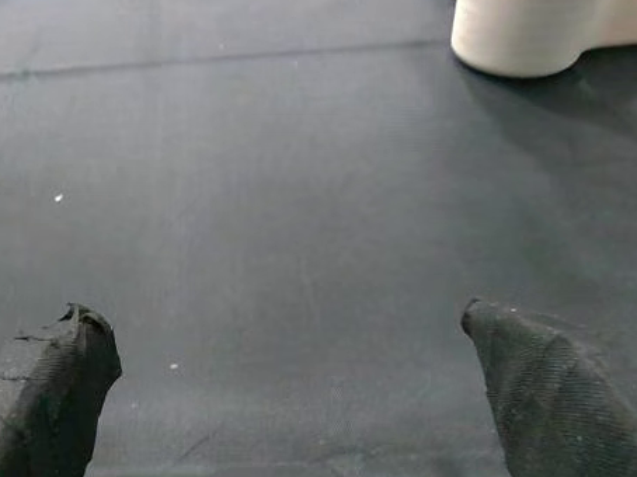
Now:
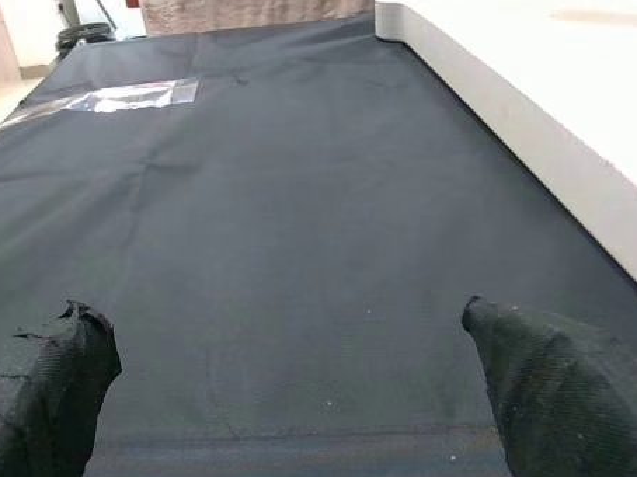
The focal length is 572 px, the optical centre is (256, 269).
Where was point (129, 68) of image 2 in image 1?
out of view
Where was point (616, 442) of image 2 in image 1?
on the gripper
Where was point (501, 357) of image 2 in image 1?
on the gripper
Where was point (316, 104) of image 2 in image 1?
out of view
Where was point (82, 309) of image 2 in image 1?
on the gripper
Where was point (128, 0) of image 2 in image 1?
out of view
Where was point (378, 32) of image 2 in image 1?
out of view
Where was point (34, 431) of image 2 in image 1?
on the gripper
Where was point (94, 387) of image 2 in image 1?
on the gripper
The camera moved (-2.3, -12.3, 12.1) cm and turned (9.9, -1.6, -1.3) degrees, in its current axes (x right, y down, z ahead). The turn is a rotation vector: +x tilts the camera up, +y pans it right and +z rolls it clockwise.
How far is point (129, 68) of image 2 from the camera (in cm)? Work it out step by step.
In image 1: out of view, so can't triangulate
Estimated depth ~ 54.8 cm
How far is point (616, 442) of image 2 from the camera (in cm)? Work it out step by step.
In image 1: it moves with the camera, so can't triangulate
Estimated depth ~ 6.7 cm
